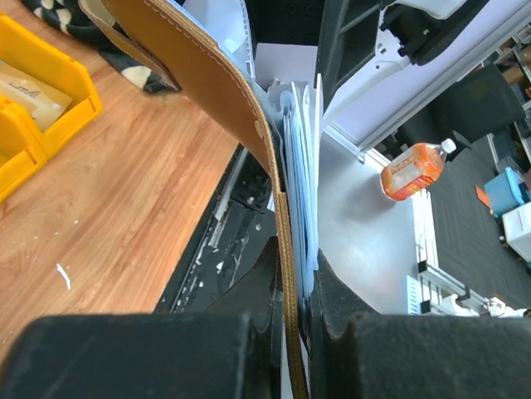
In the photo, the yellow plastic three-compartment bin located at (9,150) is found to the left of the gripper.
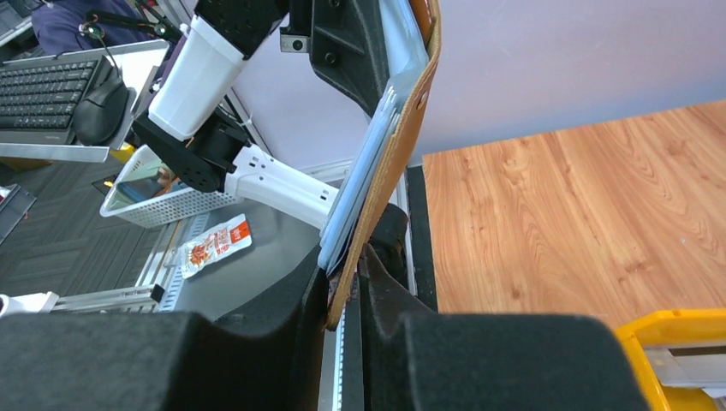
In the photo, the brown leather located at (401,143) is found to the right of the gripper.
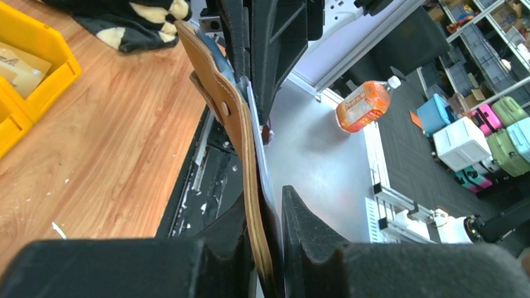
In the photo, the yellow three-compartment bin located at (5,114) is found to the left of the gripper.
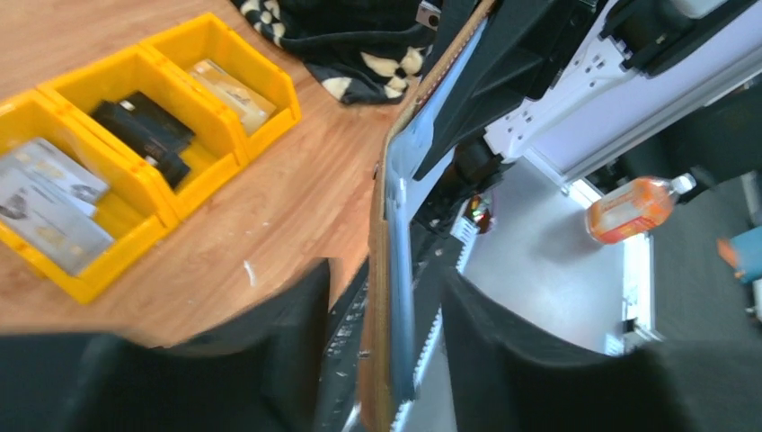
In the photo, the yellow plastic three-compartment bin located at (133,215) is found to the left of the gripper.
